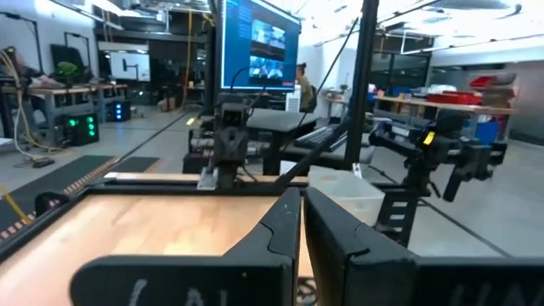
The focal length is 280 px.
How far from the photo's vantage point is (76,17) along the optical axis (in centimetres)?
466.1

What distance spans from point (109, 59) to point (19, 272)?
576.4cm

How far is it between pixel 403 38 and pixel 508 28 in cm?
162.8

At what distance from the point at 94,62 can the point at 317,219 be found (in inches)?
242.99

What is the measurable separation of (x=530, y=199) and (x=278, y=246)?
4.376 m

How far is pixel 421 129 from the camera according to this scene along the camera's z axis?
83.2 cm

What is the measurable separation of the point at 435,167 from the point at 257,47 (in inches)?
34.82

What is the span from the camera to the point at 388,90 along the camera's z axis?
530.5 centimetres

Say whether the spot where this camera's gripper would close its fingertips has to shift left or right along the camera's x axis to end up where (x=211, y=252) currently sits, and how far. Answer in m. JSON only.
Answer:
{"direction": "left", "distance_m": 0.130}

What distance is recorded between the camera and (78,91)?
4116 millimetres

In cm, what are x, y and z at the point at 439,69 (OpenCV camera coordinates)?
(321.0, -168.3, 532.1)

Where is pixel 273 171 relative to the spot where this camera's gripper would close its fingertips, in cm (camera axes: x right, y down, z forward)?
(-1.4, 4.4, 101.2)

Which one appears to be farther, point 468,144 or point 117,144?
point 117,144

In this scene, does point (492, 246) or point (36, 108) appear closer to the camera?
point (492, 246)

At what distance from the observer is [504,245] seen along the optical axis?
2221 millimetres

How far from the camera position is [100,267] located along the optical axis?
1.40 inches

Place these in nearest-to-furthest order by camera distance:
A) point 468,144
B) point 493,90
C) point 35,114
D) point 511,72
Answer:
point 468,144, point 35,114, point 493,90, point 511,72

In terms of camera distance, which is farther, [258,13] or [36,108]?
[36,108]

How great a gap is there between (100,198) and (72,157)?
353.8 centimetres

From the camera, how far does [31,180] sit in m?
2.769

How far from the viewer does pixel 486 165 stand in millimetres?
711

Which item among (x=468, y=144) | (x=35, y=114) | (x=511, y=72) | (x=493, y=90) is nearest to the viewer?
(x=468, y=144)

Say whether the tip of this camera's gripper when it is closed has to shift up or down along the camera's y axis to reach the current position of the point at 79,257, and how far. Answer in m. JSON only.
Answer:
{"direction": "down", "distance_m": 0.162}

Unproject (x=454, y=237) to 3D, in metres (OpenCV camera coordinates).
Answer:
(1.499, 0.682, 2.270)

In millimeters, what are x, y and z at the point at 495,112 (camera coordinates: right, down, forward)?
(3106, -603, 3816)

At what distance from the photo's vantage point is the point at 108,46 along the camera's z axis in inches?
199.47

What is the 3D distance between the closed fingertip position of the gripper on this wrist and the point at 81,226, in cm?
64.3
